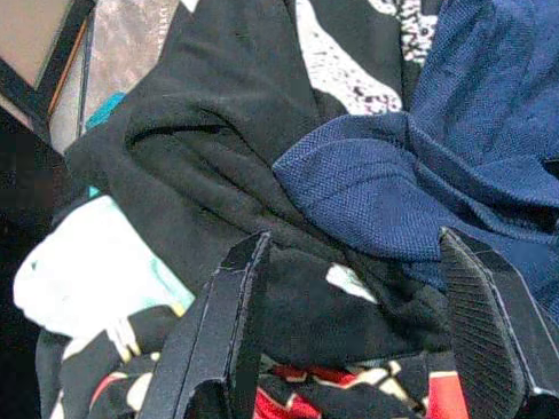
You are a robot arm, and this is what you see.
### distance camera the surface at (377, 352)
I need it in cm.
17.0cm.

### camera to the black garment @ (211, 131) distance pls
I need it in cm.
17.1cm.

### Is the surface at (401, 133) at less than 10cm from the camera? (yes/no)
No.

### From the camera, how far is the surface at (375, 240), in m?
0.166m.

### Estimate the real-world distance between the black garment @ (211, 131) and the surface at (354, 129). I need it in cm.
5.5cm.

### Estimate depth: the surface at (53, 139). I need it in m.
0.891m.

